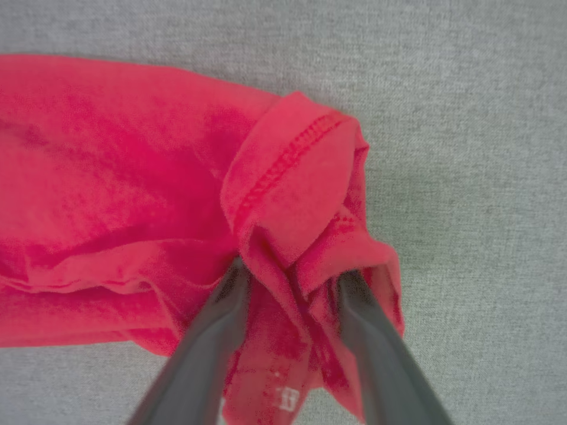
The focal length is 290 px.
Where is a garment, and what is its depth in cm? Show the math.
Location: (108, 173)
Opposite edges: (141, 346), (169, 68)
Size in the image = √((169 - 141)² + (346 - 68)²) = 279 px
True size ≈ 12.7 cm
Depth = focal length × true size / size in the image = 290 × 12.7 / 279 = 13.2 cm
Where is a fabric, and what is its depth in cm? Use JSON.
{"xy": [499, 92], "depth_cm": 11.8}
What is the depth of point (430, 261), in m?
0.130
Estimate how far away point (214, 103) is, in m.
0.113
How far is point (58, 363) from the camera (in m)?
0.145
